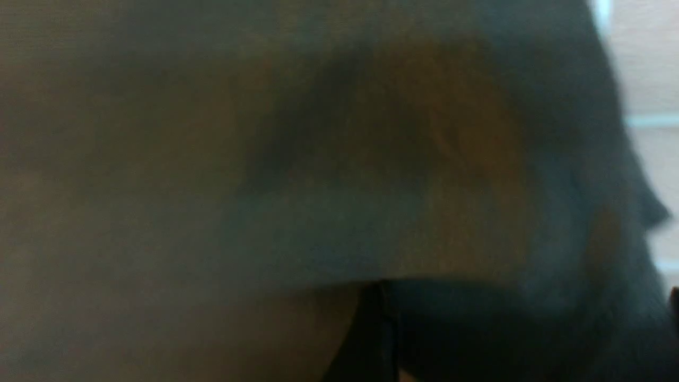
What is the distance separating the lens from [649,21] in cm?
11.4

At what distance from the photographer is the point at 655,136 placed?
0.398 ft

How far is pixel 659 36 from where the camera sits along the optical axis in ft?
0.38

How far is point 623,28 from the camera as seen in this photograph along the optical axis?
11.4 cm
